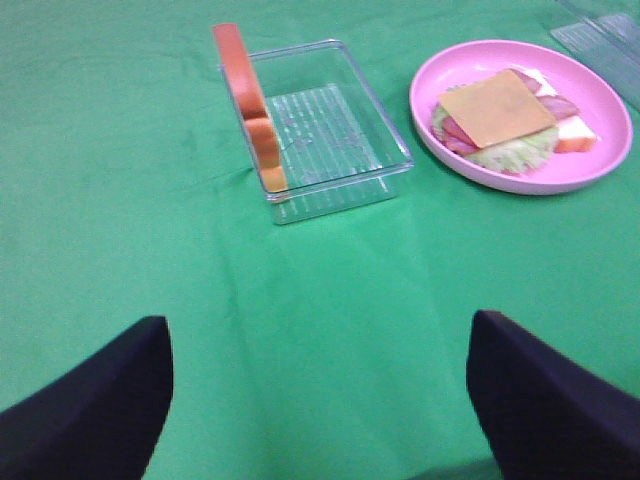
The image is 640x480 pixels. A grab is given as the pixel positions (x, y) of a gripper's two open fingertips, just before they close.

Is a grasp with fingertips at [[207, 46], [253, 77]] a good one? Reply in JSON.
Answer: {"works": false, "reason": "finger_hits_object"}

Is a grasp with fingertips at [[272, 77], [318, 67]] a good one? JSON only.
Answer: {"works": false, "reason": "too_narrow"}

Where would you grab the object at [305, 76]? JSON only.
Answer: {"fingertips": [[211, 120], [280, 89]]}

